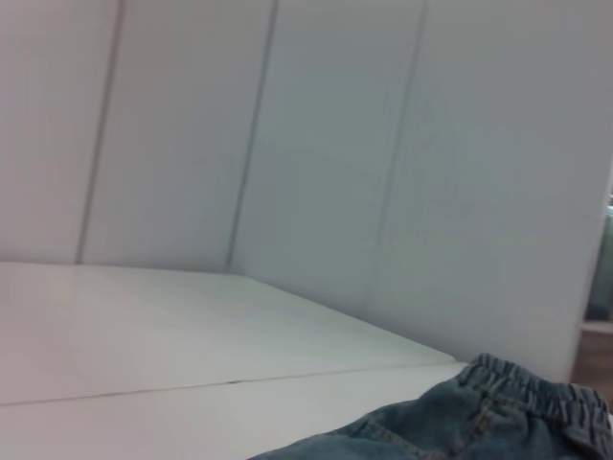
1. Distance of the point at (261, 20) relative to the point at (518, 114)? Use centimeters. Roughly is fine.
61 cm.
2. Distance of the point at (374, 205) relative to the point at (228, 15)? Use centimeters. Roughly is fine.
50 cm.
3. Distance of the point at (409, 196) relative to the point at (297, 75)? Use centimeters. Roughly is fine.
40 cm.
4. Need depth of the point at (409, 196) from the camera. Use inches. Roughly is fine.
42 in.
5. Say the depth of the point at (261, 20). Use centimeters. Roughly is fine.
128 cm.
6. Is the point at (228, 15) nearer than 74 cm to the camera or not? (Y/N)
N.
